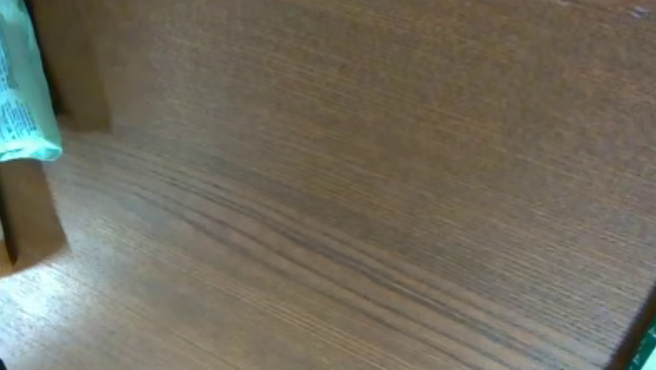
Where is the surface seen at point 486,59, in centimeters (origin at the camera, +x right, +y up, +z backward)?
(6.9, 5.5, -25.4)

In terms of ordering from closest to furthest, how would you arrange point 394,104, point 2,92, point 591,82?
point 591,82, point 394,104, point 2,92

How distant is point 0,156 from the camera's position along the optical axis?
30.5cm

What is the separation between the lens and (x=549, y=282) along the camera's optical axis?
261 mm

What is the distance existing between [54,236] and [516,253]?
28.1cm

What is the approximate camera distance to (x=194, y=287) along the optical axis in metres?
0.32

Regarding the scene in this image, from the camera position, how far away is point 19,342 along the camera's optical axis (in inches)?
14.53

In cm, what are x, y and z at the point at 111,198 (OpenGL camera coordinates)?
(-13.5, -0.8, -32.4)

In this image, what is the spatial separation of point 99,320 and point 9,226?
3.72 inches

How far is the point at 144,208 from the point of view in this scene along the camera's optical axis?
0.32 m

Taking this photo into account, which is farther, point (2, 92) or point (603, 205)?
point (2, 92)

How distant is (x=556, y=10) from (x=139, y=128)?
0.22 m

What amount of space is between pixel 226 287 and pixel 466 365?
134 millimetres

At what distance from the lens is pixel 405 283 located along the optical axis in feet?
0.92

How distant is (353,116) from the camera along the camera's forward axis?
0.898 feet

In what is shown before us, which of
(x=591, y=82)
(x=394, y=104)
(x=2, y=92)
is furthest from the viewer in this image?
(x=2, y=92)

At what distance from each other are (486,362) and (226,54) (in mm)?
204

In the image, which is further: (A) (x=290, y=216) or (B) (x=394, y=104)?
(A) (x=290, y=216)

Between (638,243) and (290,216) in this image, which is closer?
(638,243)

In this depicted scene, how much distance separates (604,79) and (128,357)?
307 mm

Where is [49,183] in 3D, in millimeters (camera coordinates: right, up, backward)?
(-183, 1, -337)

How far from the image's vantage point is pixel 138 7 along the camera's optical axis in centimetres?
29.8

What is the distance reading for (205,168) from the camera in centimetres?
30.2
